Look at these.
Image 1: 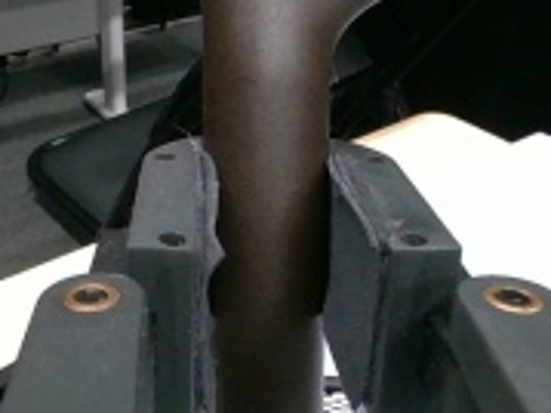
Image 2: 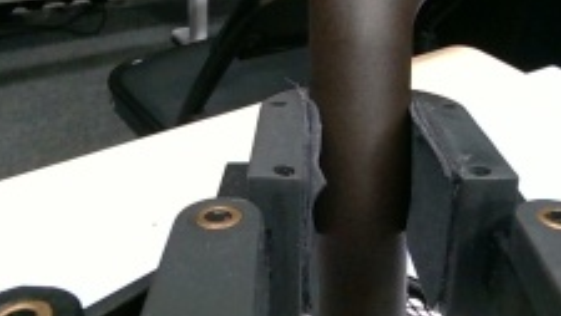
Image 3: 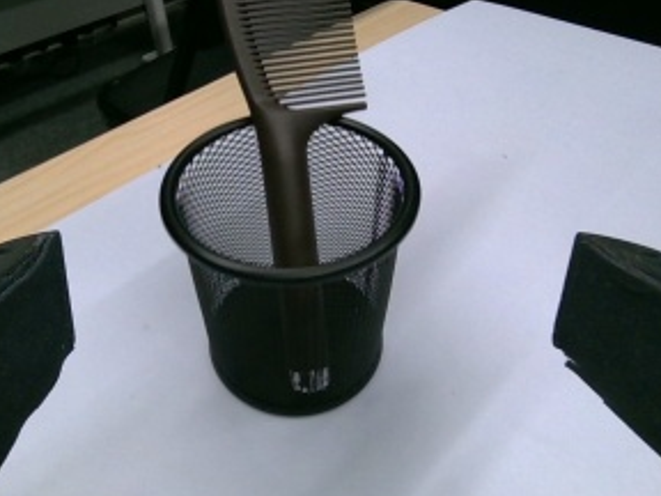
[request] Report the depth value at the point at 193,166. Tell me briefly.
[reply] Roughly 0.187 m from the viewpoint.
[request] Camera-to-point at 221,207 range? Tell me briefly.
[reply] The depth is 0.205 m.
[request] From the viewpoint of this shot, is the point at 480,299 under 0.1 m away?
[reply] no
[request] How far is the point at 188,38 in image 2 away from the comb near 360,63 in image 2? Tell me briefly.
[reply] Looks like 1.774 m.
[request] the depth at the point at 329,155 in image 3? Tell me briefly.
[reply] About 0.208 m from the camera.
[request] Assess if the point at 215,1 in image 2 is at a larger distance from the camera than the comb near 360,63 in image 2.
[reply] yes
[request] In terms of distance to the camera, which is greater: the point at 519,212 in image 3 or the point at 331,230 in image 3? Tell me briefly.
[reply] The farther one is the point at 519,212 in image 3.
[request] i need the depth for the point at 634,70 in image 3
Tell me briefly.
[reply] The point at 634,70 in image 3 sits about 0.436 m away.
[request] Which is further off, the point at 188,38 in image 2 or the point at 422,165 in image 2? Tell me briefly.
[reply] The point at 188,38 in image 2 is the farther one.
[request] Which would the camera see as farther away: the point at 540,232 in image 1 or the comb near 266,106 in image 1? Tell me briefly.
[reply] The farther one is the point at 540,232 in image 1.
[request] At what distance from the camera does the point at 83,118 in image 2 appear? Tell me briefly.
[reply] The depth is 1.489 m.
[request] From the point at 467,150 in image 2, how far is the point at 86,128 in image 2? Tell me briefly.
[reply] About 1.470 m.
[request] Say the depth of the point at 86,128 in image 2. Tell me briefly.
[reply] Approximately 1.451 m.
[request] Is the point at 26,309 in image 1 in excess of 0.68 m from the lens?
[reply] no
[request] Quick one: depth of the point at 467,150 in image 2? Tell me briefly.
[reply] Its depth is about 0.084 m.
